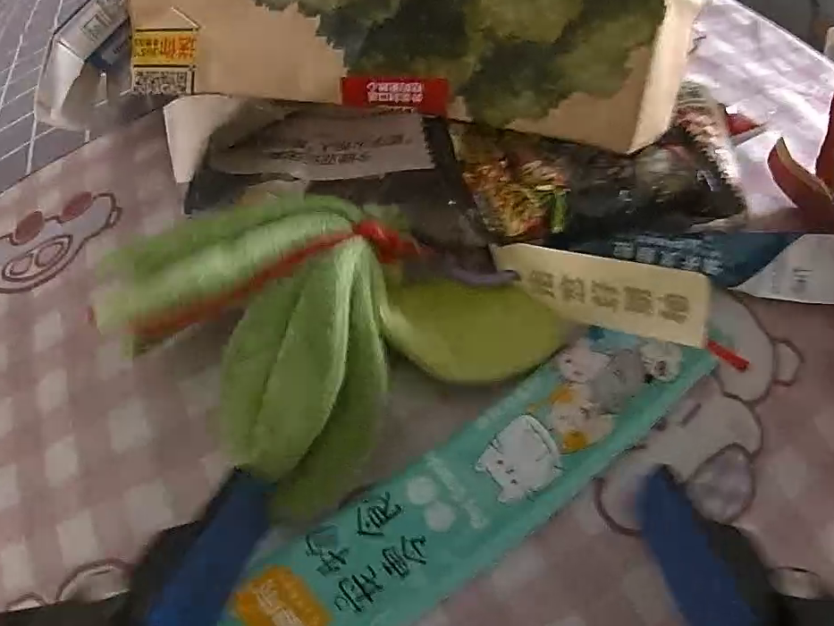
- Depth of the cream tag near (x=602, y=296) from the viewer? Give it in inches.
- 5.5 in
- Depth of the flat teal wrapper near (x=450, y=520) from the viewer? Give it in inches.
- 4.6 in
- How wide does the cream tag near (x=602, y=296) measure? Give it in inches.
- 0.7 in
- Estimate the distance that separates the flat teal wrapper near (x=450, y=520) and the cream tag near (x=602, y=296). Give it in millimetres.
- 67 mm
